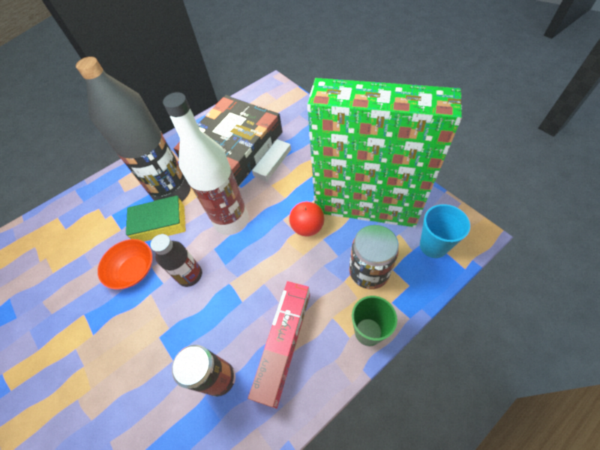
<question>The block at pixel (271, 160) is how far from the camera, in centimetres? Reply in plain English.</question>
<answer>Looks like 75.7 cm.</answer>
<question>Check whether the distance from the camera to the sponge at pixel (155, 219) is below 34 cm.</question>
<answer>No</answer>
<question>Which of point (156, 172) or the jar at pixel (373, 256) is the shorter distance from the camera? Reply in plain English.</question>
<answer>It's the jar at pixel (373, 256).</answer>
<question>Of point (193, 154) and the can at pixel (202, 371), which one is farther from the camera? Reply in plain English.</question>
<answer>The more distant is point (193, 154).</answer>
<question>What's the 3D distance the block at pixel (271, 160) to the jar at pixel (373, 256), in centimetres? Reply in plain English.</question>
<answer>It comes to 35.7 cm.</answer>
<question>what depth is point (97, 359) at
I need it in centimetres. Reply in plain English.</question>
<answer>Roughly 57.8 cm from the viewpoint.</answer>
<question>Estimate the distance between the camera and point (320, 95). I need it in centimetres. Reply in plain English.</question>
<answer>Approximately 47.0 cm.</answer>
